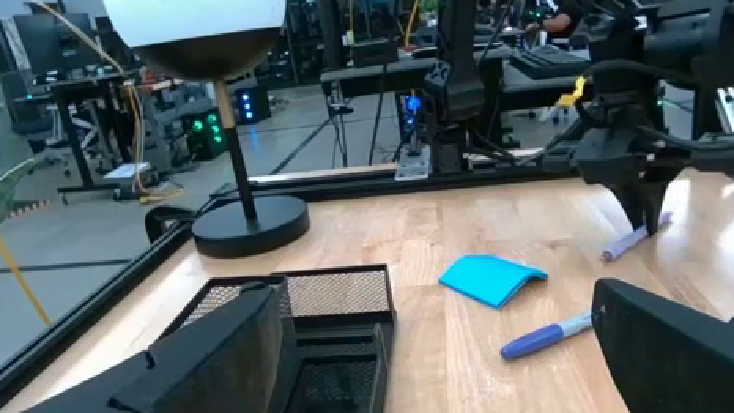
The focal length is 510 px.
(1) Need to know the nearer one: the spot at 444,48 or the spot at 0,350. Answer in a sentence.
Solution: Between the spot at 444,48 and the spot at 0,350, the lens is nearest to the spot at 444,48.
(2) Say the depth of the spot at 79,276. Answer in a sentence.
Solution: The spot at 79,276 appears at a camera distance of 2.983 metres.
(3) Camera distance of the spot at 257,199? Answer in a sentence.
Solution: The distance from the camera to the spot at 257,199 is 0.754 metres.
